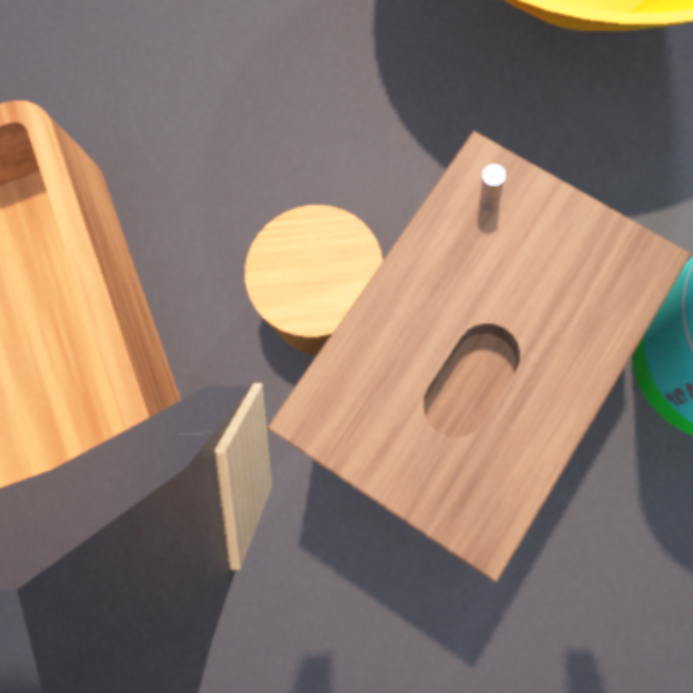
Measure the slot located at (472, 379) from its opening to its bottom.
1.0 cm
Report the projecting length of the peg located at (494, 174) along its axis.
1.5 cm
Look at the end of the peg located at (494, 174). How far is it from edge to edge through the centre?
0.5 cm
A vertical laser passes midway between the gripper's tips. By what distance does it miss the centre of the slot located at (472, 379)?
1.9 cm
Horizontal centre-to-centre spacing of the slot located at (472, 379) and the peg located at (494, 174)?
4.7 cm
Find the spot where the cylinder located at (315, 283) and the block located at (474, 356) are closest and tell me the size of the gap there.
0.6 cm
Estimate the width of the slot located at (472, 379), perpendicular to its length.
1.6 cm
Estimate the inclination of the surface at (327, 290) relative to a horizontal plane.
0 degrees
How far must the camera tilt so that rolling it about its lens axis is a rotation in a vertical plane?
75 degrees
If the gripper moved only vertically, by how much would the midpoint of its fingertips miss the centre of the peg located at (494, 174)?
6.6 cm
